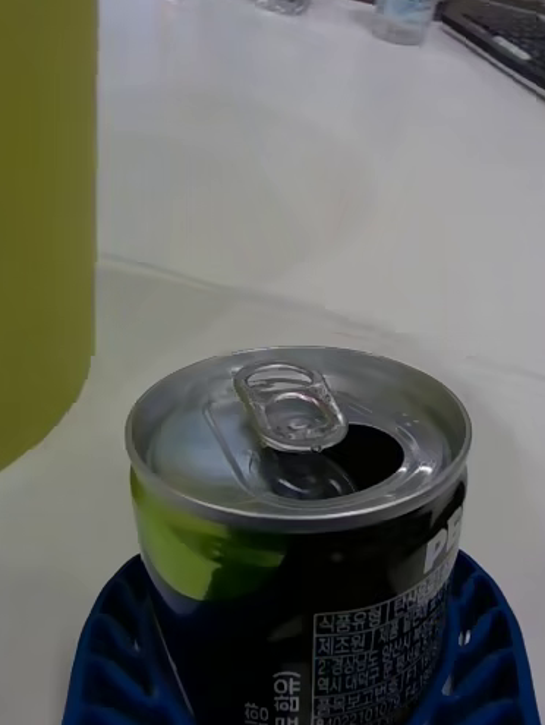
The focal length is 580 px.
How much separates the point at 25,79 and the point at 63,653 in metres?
0.16

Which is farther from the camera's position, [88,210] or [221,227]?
[221,227]

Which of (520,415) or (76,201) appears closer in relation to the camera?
(76,201)

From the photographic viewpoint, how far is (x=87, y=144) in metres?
0.18

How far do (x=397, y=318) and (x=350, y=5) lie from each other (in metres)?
0.55

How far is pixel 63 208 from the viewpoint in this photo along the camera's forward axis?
17.3cm

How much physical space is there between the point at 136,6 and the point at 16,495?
54.4cm

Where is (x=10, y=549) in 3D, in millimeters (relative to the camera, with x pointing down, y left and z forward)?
(63, 88, 195)

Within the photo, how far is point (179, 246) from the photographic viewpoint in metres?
0.32

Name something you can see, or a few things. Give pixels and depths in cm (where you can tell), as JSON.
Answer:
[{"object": "green bin", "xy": [18, 166], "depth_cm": 14.5}, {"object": "can", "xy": [302, 547]}]

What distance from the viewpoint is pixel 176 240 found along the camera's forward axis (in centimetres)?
32.2

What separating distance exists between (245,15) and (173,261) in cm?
42.3

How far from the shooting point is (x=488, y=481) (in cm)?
24.1

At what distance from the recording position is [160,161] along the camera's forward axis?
377 millimetres

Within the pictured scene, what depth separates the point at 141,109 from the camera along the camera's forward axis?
0.42 meters

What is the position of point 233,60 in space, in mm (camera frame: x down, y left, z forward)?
(-269, 34, 510)

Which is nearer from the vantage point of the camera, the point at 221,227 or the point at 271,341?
the point at 271,341

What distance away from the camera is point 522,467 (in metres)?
0.25
